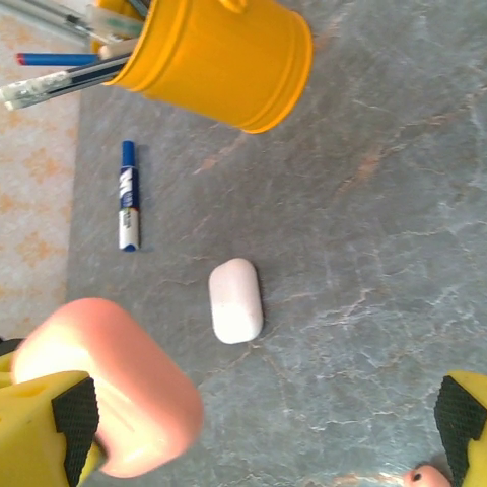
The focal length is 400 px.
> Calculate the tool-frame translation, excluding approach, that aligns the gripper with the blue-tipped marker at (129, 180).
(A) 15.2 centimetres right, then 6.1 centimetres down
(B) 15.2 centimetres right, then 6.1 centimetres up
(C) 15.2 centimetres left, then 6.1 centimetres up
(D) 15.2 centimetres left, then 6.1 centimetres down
D
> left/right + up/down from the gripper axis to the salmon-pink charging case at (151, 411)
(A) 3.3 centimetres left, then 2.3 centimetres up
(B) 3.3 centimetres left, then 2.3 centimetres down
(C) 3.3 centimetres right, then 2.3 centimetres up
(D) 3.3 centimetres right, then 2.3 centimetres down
B
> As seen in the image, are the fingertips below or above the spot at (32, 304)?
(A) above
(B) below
B
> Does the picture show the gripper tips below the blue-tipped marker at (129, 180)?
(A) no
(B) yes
B
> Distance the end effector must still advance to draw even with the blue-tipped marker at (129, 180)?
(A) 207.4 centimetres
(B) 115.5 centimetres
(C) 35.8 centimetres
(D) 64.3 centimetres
C
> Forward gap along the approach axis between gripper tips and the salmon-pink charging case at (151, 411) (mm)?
13 millimetres.
